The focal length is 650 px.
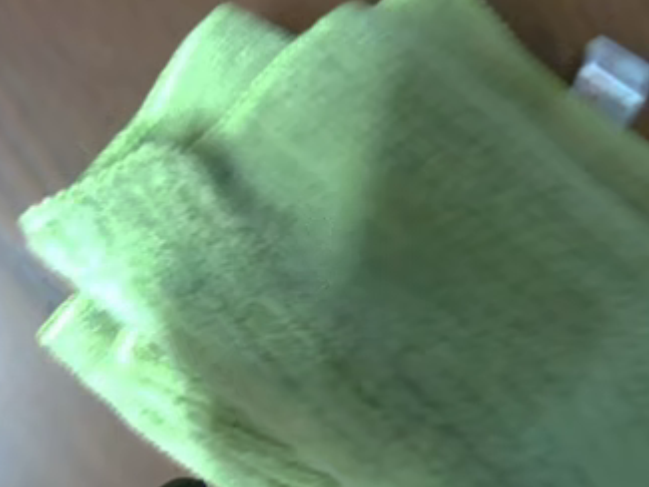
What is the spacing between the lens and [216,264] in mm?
155

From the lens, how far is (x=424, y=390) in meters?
0.158

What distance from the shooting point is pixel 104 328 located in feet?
0.562

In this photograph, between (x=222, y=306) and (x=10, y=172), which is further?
(x=10, y=172)

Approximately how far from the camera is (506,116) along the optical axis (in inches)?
6.82

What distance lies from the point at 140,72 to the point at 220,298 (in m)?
0.087

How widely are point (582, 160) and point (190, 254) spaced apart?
0.113 metres

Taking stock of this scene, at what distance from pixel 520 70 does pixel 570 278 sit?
67mm

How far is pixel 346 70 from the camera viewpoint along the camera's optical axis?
0.525 feet

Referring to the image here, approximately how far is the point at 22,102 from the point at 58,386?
0.270 feet

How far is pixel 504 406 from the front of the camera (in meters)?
0.162

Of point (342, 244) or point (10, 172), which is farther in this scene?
point (10, 172)

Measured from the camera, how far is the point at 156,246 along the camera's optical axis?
155mm

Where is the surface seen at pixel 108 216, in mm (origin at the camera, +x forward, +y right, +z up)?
(156, -47, 6)

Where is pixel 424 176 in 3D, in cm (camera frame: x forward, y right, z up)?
(16.2, 2.5, 1.7)

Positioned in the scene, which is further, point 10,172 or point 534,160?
point 10,172

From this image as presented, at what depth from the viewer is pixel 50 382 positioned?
20.4 cm

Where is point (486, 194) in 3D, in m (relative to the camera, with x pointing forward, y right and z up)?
(0.166, 0.042, 0.013)

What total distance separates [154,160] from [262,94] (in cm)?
2.9

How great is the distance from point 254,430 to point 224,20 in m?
0.099

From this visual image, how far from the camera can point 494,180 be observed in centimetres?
16.6
